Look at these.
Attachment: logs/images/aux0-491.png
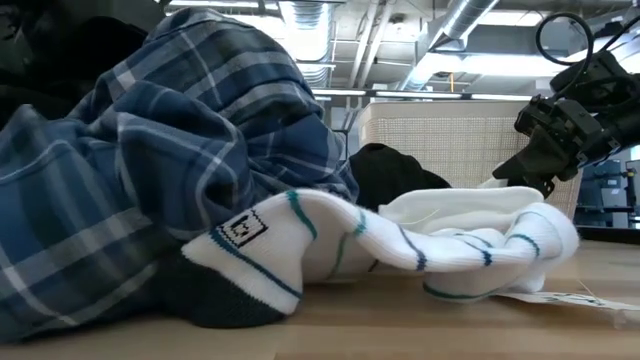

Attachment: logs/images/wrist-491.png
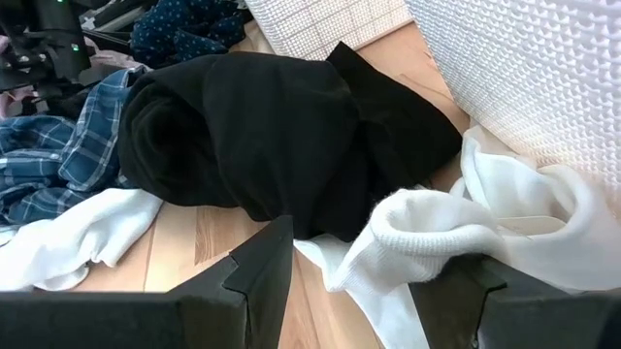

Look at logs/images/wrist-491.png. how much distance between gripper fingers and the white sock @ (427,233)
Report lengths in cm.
3.9 centimeters
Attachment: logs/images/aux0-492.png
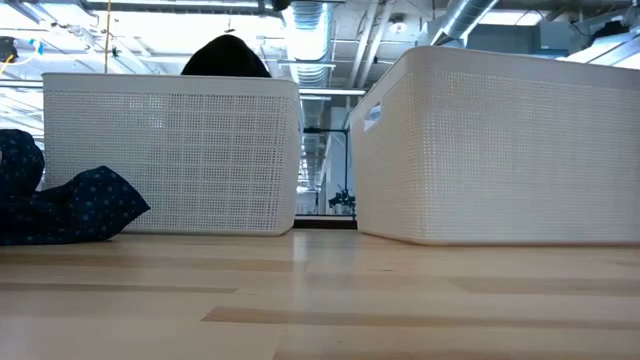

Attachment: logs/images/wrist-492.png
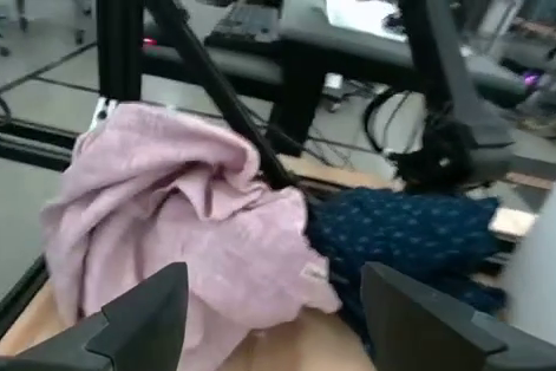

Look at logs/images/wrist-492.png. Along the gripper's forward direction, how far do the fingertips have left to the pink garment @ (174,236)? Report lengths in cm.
12.8 centimeters
